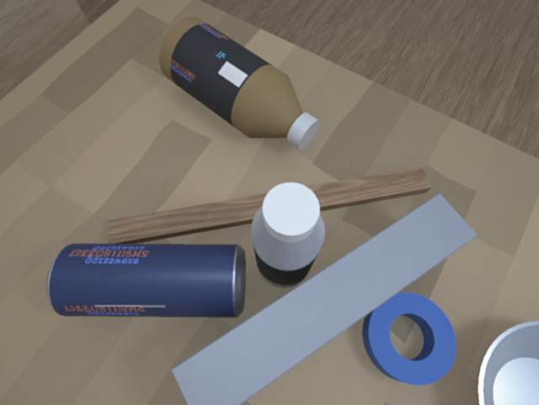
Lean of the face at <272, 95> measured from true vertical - 56 deg
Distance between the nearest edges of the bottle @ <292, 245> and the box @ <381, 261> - 0.8 cm
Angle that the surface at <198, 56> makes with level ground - 28 deg
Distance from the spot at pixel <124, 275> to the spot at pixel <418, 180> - 25.3 cm
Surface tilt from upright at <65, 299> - 49 deg
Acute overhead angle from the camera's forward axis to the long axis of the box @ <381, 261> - 58 deg
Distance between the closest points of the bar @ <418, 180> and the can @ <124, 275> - 0.9 cm
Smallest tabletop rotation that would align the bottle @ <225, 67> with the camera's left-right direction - 40 deg
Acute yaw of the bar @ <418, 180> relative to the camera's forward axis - 80 deg
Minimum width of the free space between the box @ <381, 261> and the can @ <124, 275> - 0.9 cm
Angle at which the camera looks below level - 67 deg
